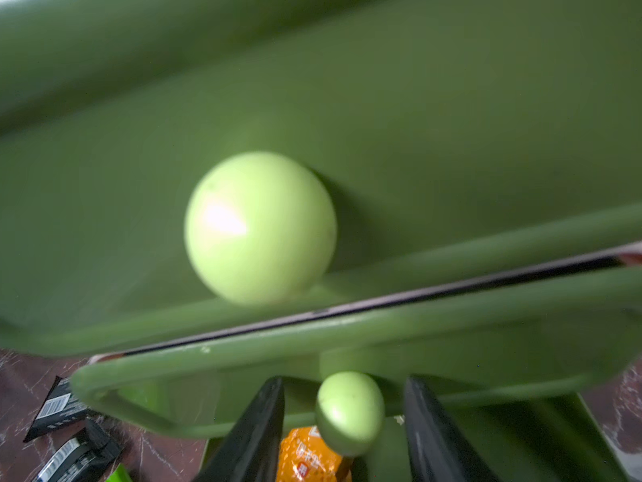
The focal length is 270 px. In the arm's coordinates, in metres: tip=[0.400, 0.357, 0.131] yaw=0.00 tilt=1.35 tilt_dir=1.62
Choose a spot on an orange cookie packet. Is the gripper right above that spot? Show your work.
Orange cookie packet: pixel (309, 462)
Spot straight below the gripper: (343, 392)
Gap right in the image ≈ -0.040 m
Gap up in the image ≈ 0.003 m
Image right, in the arm's axes = (cos(yaw), sin(yaw)) = (cos(0.00), sin(0.00)) = (1.000, 0.000)
Image up, in the arm's axes = (-sin(yaw), cos(yaw)) = (0.000, 1.000)
Move = gap right × image right + gap up × image up = -0.040 × (1.000, 0.000) + 0.003 × (0.000, 1.000) = (-0.040, 0.003) m
New position = tip + move = (0.400, 0.357) + (-0.040, 0.003) = (0.360, 0.360) m
Distance to move = √((-0.040)² + 0.003²) = 0.040 m
Lined up (within 0.02 m)? 0.040 ≥ 0.02, so no
